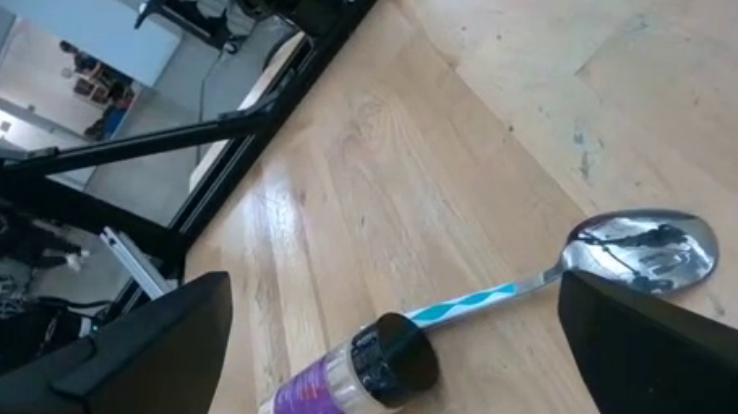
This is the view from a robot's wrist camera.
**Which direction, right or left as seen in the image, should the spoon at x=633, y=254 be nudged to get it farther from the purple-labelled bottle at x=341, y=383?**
right

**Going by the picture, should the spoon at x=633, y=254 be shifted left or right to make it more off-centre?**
right

